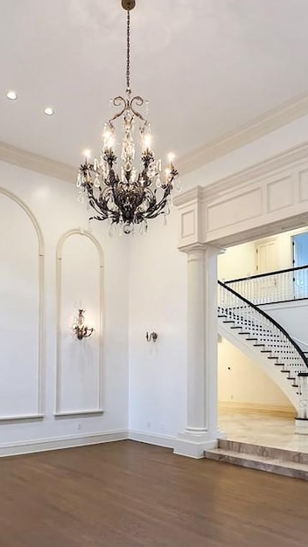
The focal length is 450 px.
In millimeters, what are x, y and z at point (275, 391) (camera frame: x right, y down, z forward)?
(2904, 2860, 10686)

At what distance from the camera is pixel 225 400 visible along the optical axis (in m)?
11.8

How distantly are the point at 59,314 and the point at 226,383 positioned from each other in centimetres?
640

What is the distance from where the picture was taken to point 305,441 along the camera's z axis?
246 inches

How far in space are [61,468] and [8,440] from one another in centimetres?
118

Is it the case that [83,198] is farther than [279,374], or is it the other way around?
[279,374]

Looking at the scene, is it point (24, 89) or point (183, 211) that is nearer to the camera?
point (24, 89)

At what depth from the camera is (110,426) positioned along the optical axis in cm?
744

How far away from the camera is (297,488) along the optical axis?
4.64 metres

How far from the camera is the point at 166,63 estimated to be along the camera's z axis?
4871 millimetres

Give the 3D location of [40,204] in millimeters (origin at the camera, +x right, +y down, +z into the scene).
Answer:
(-1764, -1054, 7058)

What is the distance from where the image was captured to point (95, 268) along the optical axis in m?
7.60

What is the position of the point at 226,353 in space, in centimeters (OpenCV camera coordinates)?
(192, 215, 1191)

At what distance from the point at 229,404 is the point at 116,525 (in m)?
8.62

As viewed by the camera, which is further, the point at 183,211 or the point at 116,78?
the point at 183,211

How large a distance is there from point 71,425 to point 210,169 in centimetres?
447

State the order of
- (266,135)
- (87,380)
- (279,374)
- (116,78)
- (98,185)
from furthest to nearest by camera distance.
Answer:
(279,374) > (87,380) > (266,135) > (116,78) > (98,185)

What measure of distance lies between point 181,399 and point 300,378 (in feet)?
9.33

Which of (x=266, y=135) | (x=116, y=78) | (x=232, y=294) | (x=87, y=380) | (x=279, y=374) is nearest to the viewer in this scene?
(x=116, y=78)

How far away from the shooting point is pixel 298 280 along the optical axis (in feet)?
38.1

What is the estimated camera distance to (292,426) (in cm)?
794

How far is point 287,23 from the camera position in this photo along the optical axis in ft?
14.1

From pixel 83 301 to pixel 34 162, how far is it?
7.54 feet
